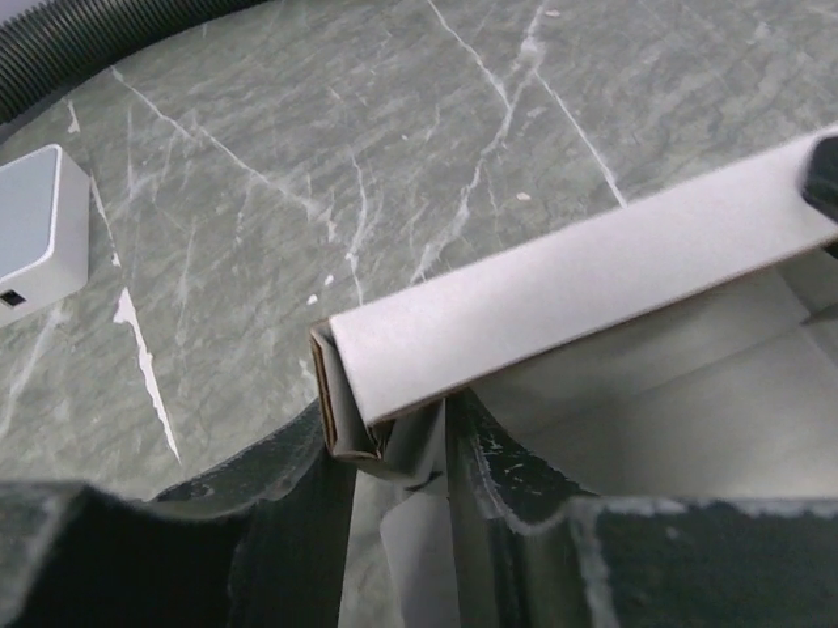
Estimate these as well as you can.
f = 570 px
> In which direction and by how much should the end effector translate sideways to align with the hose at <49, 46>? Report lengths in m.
Left 0.252 metres
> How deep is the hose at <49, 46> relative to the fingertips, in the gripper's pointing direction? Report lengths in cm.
~29.5 centimetres
